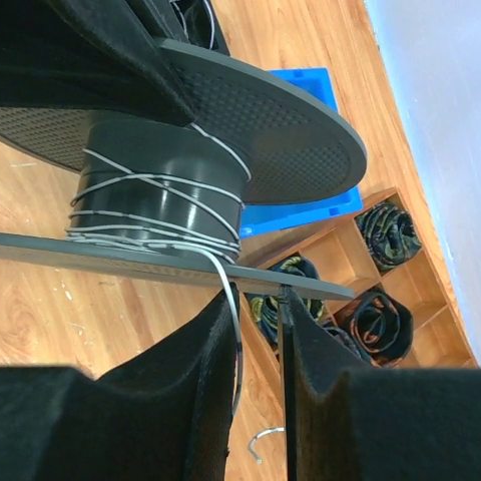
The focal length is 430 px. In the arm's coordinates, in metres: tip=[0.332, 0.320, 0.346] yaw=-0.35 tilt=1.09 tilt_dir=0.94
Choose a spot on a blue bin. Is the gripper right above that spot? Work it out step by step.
Blue bin: pixel (254, 224)
Going straight down, the gripper lands at: (120, 300)
Offset right in the image ≈ 0.096 m
Offset up in the image ≈ 0.068 m
Image right, in the arm's axes = (cos(yaw), sin(yaw)) = (cos(-0.35), sin(-0.35)) = (0.939, -0.343)
Image up, in the arm's axes = (-sin(yaw), cos(yaw)) = (0.343, 0.939)
Move = offset right × image right + offset up × image up = 0.096 × (0.939, -0.343) + 0.068 × (0.343, 0.939) = (0.113, 0.031) m
Target = tip + move = (0.332, 0.320) + (0.113, 0.031) = (0.445, 0.351) m
Distance to move = √(0.113² + 0.031²) = 0.117 m
Lined up (within 0.02 m)? 0.117 ≥ 0.02, so no
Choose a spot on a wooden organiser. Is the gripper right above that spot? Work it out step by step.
Wooden organiser: pixel (333, 248)
Going straight down, the gripper lands at: (120, 300)
Offset right in the image ≈ 0.255 m
Offset up in the image ≈ 0.069 m
Image right, in the arm's axes = (cos(yaw), sin(yaw)) = (cos(-0.35), sin(-0.35)) = (0.939, -0.343)
Image up, in the arm's axes = (-sin(yaw), cos(yaw)) = (0.343, 0.939)
Move = offset right × image right + offset up × image up = 0.255 × (0.939, -0.343) + 0.069 × (0.343, 0.939) = (0.263, -0.023) m
Target = tip + move = (0.332, 0.320) + (0.263, -0.023) = (0.595, 0.297) m
Distance to move = √(0.263² + (-0.023)²) = 0.264 m
Lined up (within 0.02 m)? 0.264 ≥ 0.02, so no
